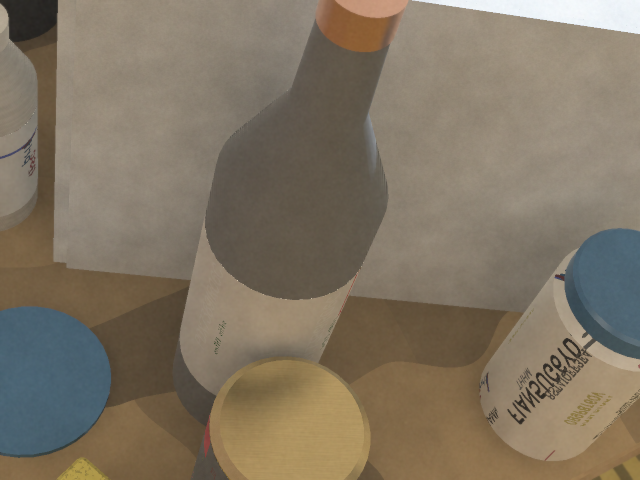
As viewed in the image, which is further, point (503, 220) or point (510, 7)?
point (503, 220)

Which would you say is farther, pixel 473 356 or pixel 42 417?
pixel 473 356

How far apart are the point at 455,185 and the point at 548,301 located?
0.254 ft

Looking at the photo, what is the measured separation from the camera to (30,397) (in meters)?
0.586

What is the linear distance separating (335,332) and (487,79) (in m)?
0.205

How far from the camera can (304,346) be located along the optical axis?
526mm

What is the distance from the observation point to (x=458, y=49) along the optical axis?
0.491 m

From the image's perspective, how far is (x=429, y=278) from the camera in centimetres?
65.4

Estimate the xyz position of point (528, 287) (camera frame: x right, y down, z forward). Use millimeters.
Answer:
(126, 29, 664)

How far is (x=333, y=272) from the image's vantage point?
47.0 centimetres

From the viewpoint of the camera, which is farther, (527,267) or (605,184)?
(527,267)

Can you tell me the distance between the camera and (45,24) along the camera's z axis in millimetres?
727

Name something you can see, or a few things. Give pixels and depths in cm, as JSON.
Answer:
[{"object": "bottle", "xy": [290, 210], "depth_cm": 44.1}]

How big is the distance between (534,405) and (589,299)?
0.087 metres

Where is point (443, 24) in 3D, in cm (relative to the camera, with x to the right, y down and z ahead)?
(5.4, -9.4, 47.8)

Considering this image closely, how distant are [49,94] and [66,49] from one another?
0.221m

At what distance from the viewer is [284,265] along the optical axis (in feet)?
1.507

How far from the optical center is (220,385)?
0.559 m
